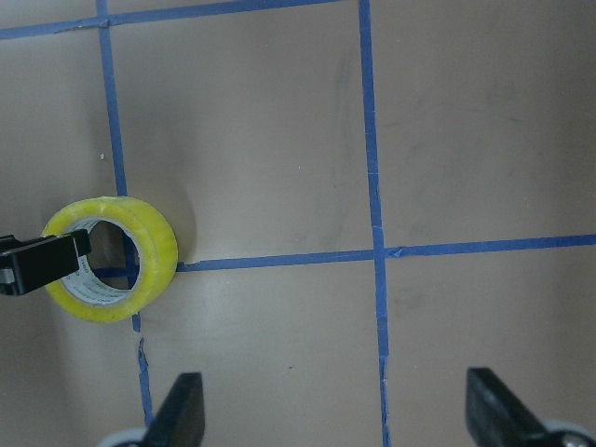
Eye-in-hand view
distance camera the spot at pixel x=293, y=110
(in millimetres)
400 mm
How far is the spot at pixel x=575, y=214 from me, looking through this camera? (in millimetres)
397 mm
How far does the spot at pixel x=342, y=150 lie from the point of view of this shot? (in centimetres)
40 cm
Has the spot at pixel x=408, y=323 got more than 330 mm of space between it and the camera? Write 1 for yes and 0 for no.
1
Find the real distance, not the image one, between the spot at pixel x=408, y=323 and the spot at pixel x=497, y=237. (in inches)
5 in
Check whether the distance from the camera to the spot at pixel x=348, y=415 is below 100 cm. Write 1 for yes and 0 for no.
1
